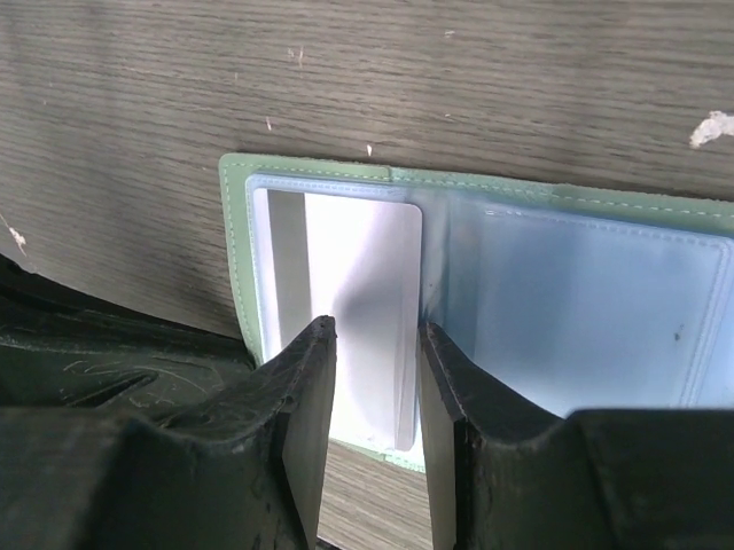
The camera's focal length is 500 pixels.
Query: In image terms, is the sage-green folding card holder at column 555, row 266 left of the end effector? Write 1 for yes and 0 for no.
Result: 0
